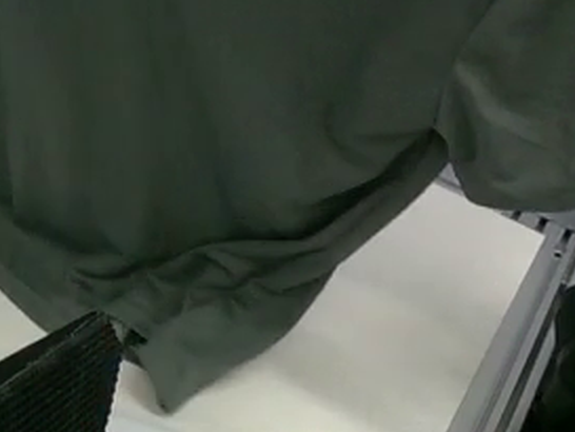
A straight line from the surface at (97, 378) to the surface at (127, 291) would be 0.515 m long.
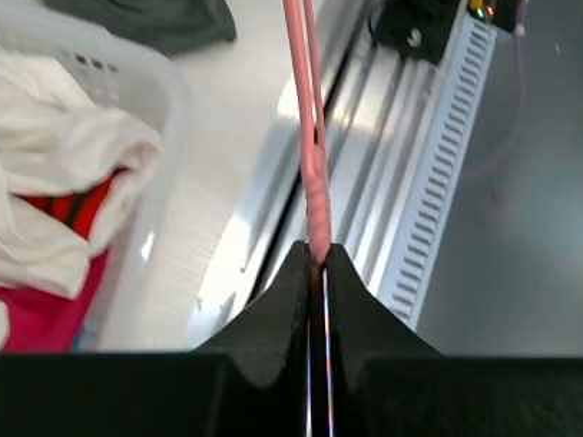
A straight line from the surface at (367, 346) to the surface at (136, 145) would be 0.277 m long.
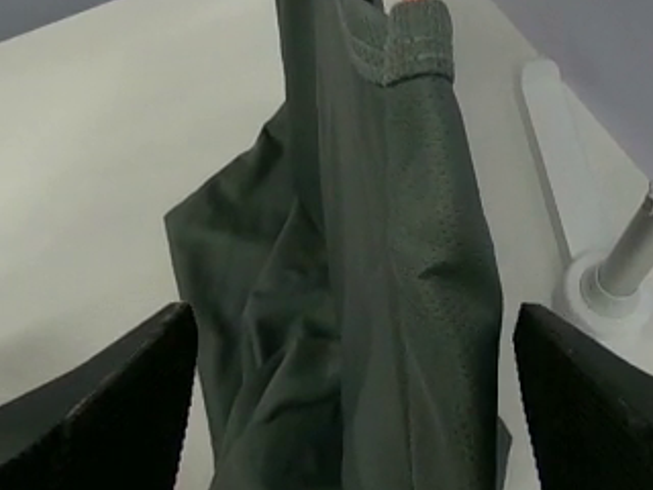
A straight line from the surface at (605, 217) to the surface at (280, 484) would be 0.266 m long.
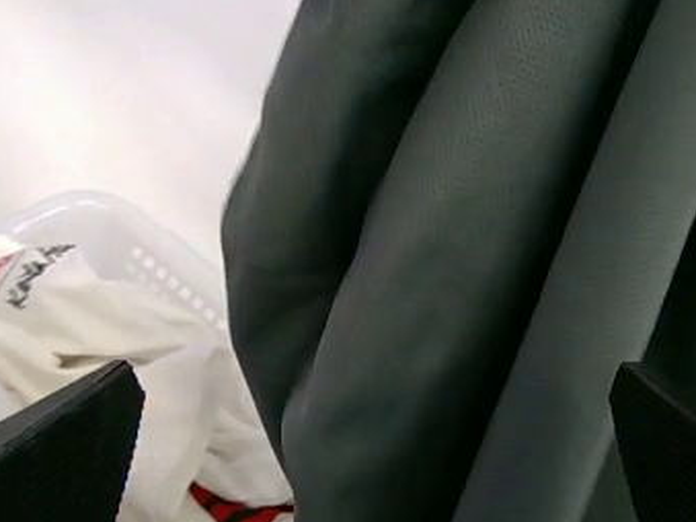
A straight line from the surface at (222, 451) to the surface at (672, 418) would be 0.325 m long.
